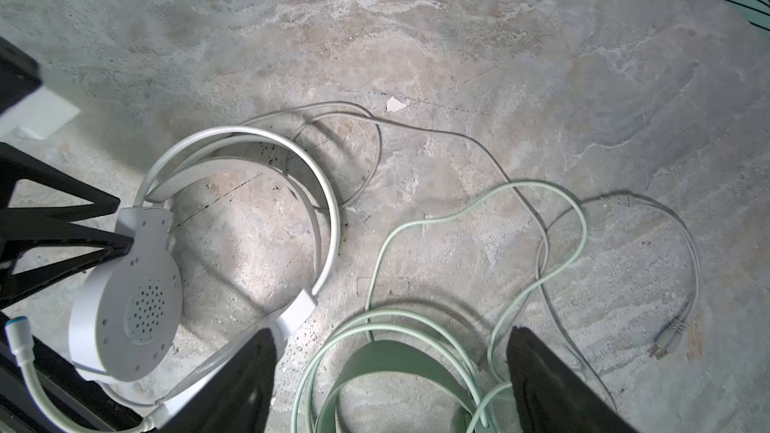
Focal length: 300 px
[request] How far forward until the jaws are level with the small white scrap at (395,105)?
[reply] ~24.9 centimeters
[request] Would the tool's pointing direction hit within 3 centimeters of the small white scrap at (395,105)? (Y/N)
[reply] Y
